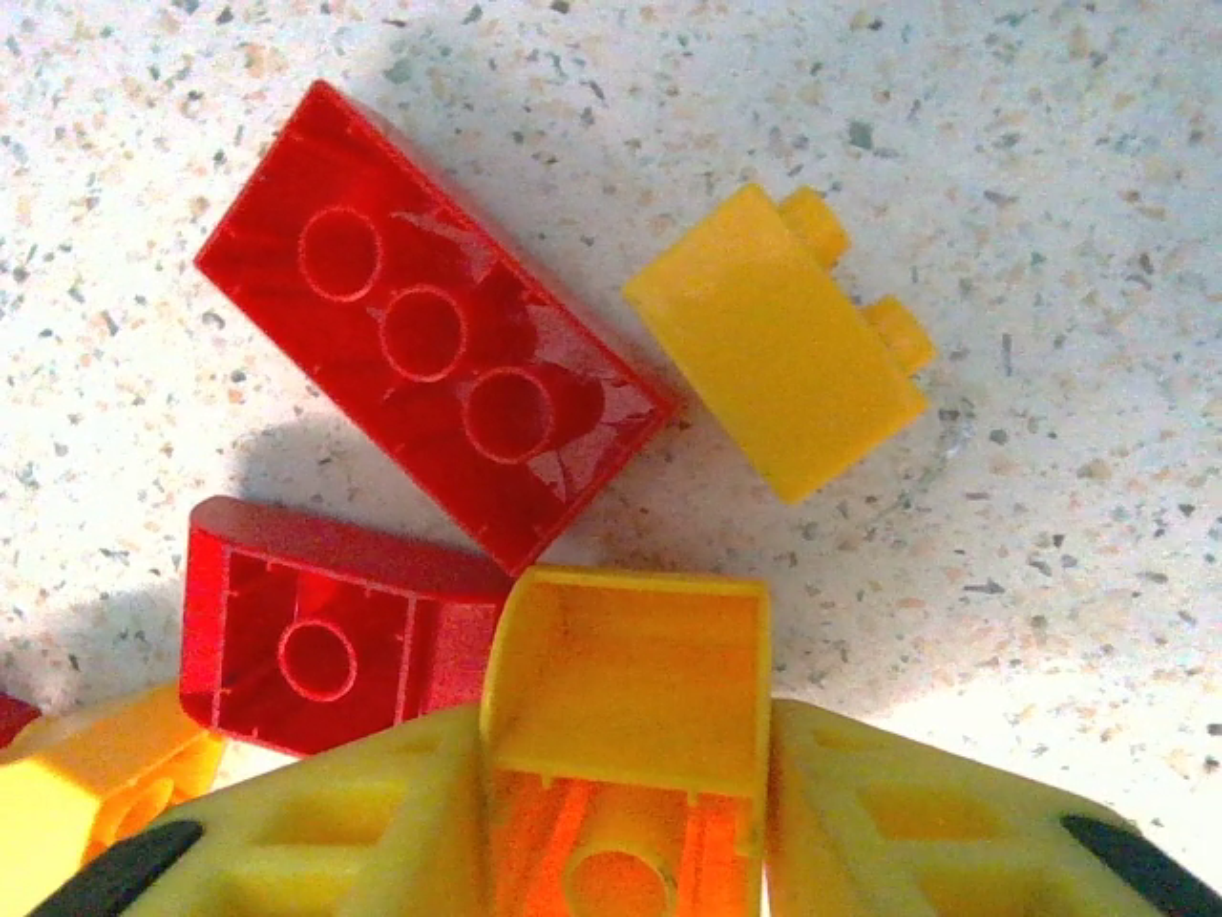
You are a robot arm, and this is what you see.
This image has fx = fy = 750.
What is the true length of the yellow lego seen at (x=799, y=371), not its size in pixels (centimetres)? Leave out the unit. 3.1
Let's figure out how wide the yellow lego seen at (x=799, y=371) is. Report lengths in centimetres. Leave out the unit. 1.9
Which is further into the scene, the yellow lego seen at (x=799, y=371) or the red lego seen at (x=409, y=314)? red lego
